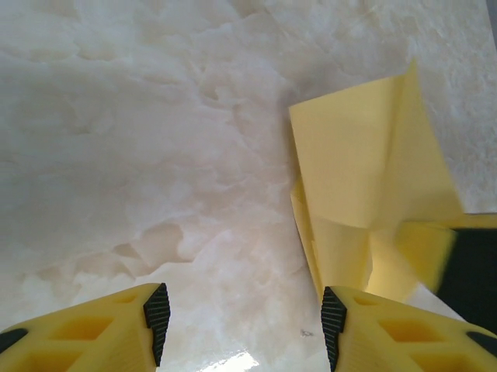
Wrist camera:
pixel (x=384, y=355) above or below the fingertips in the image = below
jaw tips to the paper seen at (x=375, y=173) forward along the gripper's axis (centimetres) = 11.5
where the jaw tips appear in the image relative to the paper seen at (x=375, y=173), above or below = below
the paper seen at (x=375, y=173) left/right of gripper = right
